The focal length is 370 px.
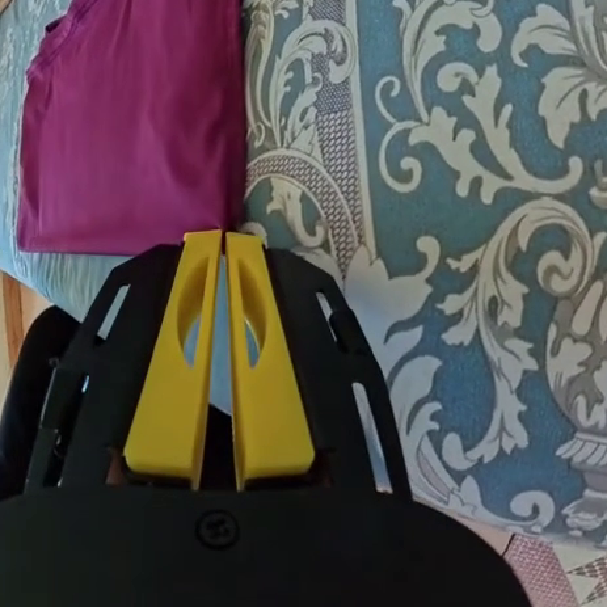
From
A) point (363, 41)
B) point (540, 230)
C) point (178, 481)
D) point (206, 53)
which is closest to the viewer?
point (178, 481)

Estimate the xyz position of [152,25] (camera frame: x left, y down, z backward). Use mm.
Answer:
(106, -212, -212)

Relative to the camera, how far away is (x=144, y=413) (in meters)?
0.066

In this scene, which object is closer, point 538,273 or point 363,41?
point 538,273

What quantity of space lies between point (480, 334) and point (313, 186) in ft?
0.326

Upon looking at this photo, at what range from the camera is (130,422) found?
2.51 inches

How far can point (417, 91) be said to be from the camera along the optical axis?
13.6 cm

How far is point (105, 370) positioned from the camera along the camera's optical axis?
0.229 ft

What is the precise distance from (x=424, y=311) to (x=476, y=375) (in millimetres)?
33

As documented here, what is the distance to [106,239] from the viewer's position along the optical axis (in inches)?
11.59

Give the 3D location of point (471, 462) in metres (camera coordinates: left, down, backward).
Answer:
(-0.071, 0.065, -0.142)

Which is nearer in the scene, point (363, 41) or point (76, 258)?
point (363, 41)

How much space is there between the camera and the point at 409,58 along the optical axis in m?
0.134

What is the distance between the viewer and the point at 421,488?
16.0 cm

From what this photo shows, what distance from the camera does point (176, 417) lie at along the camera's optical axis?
0.067 meters

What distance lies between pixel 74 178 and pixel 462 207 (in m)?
0.392

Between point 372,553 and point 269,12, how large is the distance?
0.780 ft

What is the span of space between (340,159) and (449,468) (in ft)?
0.470

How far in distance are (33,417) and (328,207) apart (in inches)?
19.57

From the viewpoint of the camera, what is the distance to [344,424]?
7.3 cm

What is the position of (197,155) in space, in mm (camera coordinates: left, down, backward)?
(62, -89, -203)

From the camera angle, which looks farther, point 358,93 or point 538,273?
point 358,93

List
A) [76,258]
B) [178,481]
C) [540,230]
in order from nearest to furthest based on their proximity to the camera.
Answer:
[178,481] < [540,230] < [76,258]
